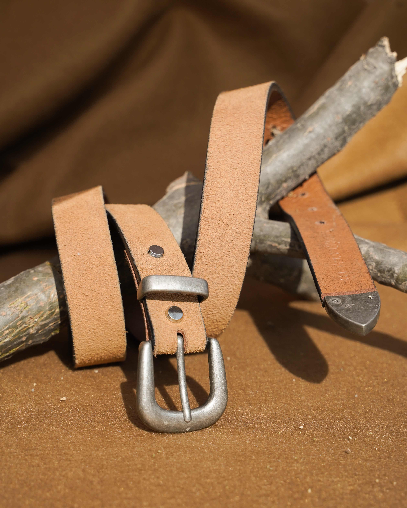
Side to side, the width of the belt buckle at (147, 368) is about 0.051 m.
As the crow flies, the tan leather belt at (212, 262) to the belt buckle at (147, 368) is 0.099 m.
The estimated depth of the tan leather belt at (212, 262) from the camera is 0.444 m.
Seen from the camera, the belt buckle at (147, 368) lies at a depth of 0.378 m.
